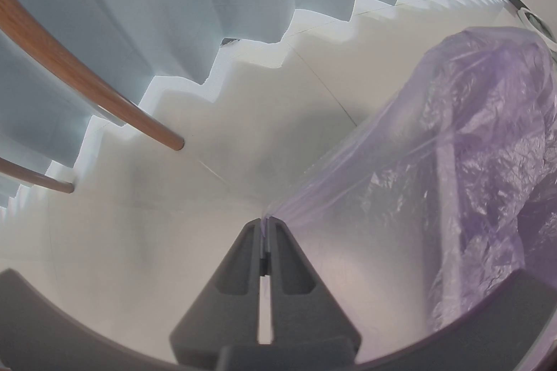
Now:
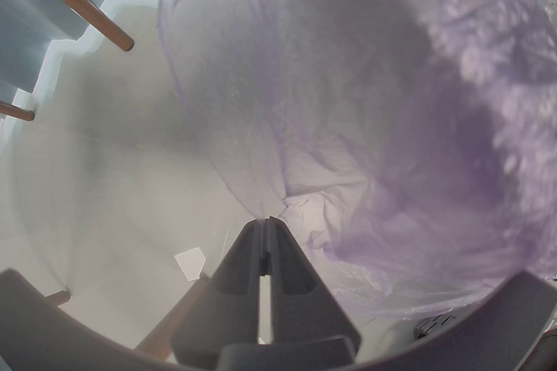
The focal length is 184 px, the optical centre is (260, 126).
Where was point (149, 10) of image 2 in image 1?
[199, 101]
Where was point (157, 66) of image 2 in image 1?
[212, 174]
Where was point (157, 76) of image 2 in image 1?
[213, 185]
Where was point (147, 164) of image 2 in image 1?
[205, 273]
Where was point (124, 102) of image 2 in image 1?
[178, 206]
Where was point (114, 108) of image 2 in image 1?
[166, 210]
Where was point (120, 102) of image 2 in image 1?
[173, 205]
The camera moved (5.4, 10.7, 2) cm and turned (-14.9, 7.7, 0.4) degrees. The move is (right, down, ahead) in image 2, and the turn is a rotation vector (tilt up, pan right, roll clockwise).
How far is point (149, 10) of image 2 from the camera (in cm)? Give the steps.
In image 1: (199, 101)
Lens distortion: too large to triangulate
Estimated depth ≈ 31.8 cm
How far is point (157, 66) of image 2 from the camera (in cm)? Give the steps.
In image 1: (212, 174)
Lens distortion: too large to triangulate
Estimated depth ≈ 28.7 cm
